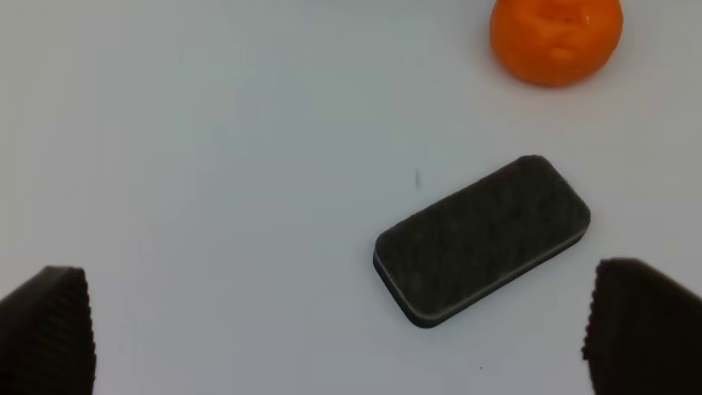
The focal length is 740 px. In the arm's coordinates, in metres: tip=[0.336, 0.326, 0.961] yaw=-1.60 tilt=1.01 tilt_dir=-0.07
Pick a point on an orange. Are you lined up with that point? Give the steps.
Orange: at (557, 20)
Spot straight below the gripper: below the picture
Gap right in the picture ≈ 0.145 m
Gap up in the picture ≈ 0.234 m
Picture right, in the arm's axes = (cos(yaw), sin(yaw)) = (cos(-1.60), sin(-1.60)) = (-0.029, -1.000)
Picture up, in the arm's axes = (-sin(yaw), cos(yaw)) = (1.000, -0.029)
Move = gap right × picture right + gap up × picture up = 0.145 × (-0.029, -1.000) + 0.234 × (1.000, -0.029) = (0.230, -0.152) m
New position = tip + move = (0.336, 0.326) + (0.230, -0.152) = (0.566, 0.174) m
Length of the move = √(0.230² + (-0.152)²) = 0.276 m
Lined up (within 0.02 m)? 0.276 ≥ 0.02, so no
